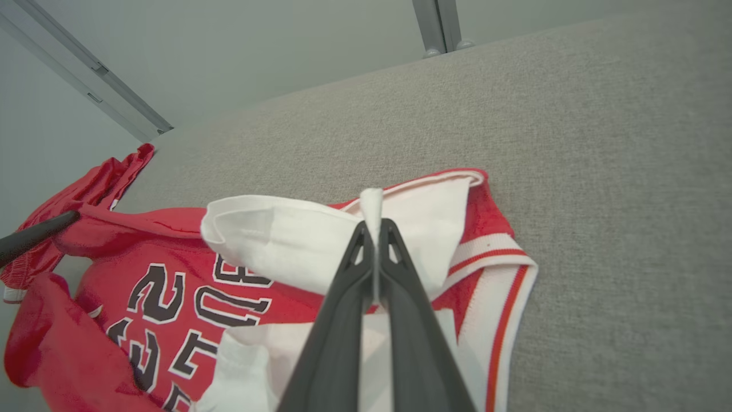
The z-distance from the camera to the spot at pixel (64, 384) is 18.3 cm.
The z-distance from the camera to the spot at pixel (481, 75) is 24.1 cm.
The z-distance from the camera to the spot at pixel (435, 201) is 13.9 cm.
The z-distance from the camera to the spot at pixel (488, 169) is 17.5 cm.
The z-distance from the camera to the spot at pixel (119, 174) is 47.5 cm.
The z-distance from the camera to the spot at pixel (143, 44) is 75.4 cm.
